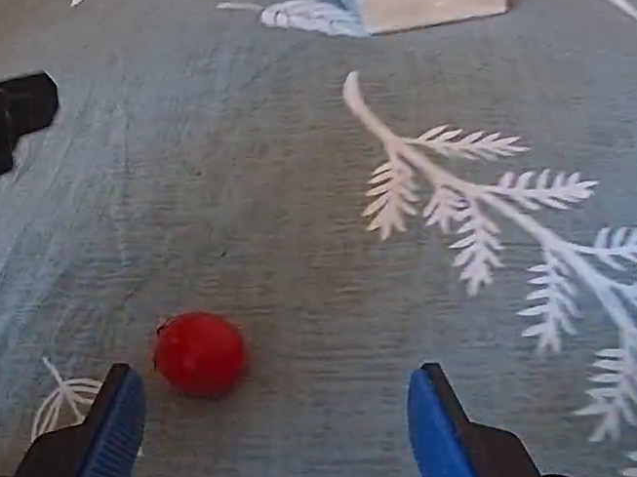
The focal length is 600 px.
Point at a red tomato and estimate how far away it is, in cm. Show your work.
Pixel: (198, 352)
Edges: (154, 355), (247, 355)
Span in the image = 247 - 154 = 93 px
Actual span: about 2.9 cm
Distance from the camera = focal length * actual span / span in the image = 600 * 2.9 / 93 = 18.7 cm
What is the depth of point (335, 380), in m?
0.185
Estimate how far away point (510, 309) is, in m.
0.192
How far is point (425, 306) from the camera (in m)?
0.198
